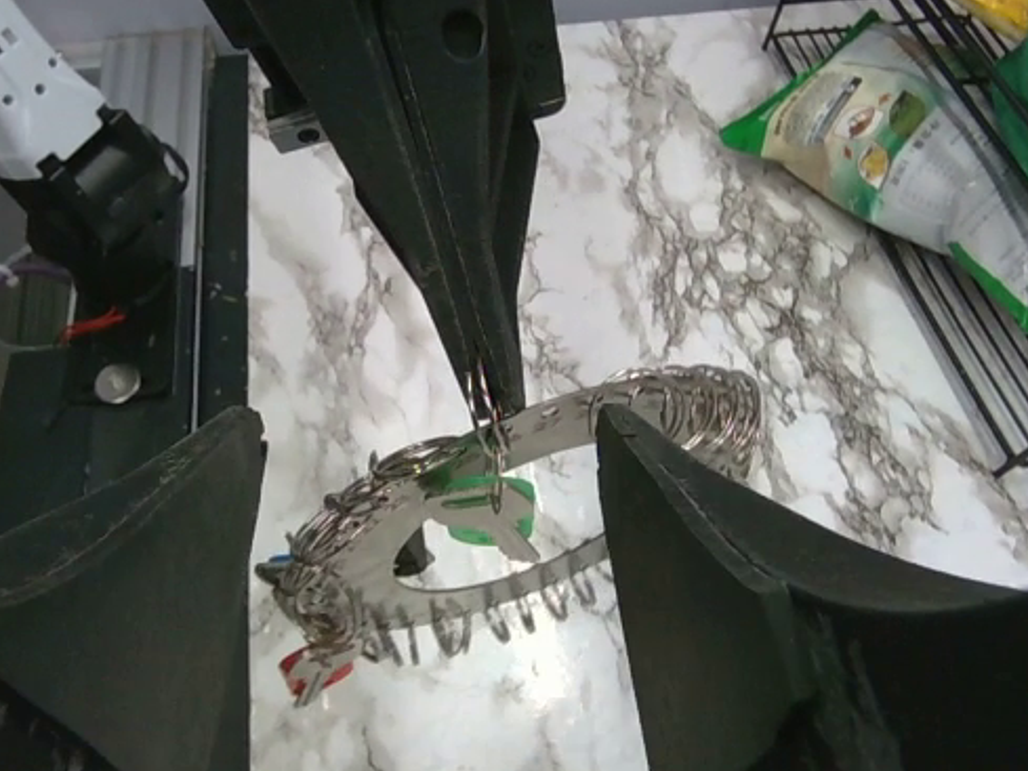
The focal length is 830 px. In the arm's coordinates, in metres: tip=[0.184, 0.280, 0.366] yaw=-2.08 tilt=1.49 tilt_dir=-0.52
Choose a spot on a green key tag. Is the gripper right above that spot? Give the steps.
Green key tag: at (480, 484)
Spot straight below the gripper: (430, 736)
Gap right in the image ≈ 0.013 m
Gap up in the image ≈ 0.008 m
Image right, in the arm's axes = (cos(yaw), sin(yaw)) = (cos(-2.08), sin(-2.08)) = (-0.487, -0.873)
Image up, in the arm's axes = (-sin(yaw), cos(yaw)) = (0.873, -0.487)
Move = gap right × image right + gap up × image up = 0.013 × (-0.487, -0.873) + 0.008 × (0.873, -0.487) = (0.001, -0.015) m
Goal = tip + move = (0.184, 0.280) + (0.001, -0.015) = (0.185, 0.265) m
Distance to move = √(0.001² + (-0.015)²) = 0.015 m
Lined up (within 0.02 m)? 0.015 < 0.02, so yes
